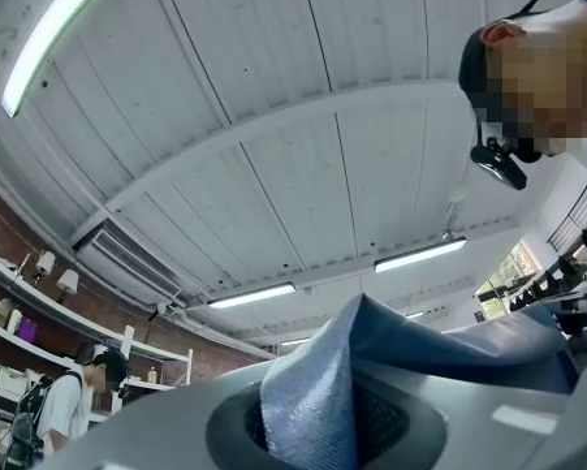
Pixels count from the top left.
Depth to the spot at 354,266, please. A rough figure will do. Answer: 2.7 m from the camera.
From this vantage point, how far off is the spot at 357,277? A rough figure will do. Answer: Its depth is about 2.9 m.
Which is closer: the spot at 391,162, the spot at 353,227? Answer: The spot at 391,162.
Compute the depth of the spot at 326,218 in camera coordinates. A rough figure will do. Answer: Approximately 2.0 m.
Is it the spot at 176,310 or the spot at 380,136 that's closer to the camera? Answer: That would be the spot at 380,136.
